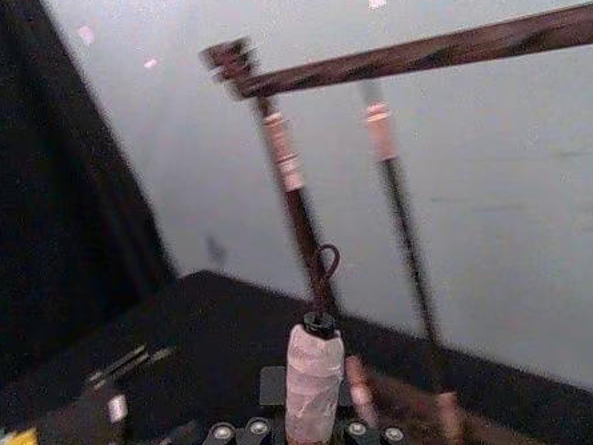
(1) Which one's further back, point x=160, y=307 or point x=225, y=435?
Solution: point x=160, y=307
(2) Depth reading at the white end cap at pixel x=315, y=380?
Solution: 12.3 cm
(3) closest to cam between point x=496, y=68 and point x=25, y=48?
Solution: point x=496, y=68
